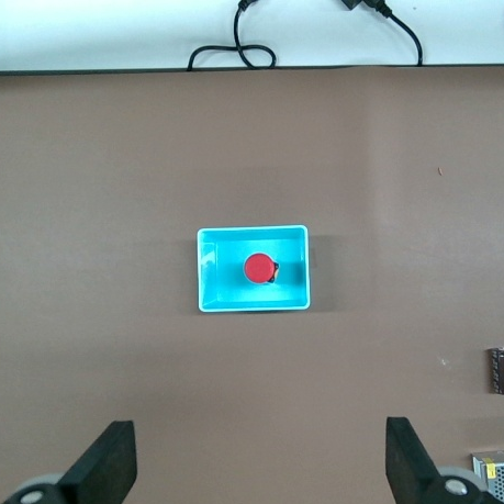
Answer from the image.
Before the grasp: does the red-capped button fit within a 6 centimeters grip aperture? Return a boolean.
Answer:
True
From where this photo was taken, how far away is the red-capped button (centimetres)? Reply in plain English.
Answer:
It's roughly 53.9 centimeters from the lens.
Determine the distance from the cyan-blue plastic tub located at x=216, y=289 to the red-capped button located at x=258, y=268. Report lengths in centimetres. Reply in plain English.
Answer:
approx 10.6 centimeters
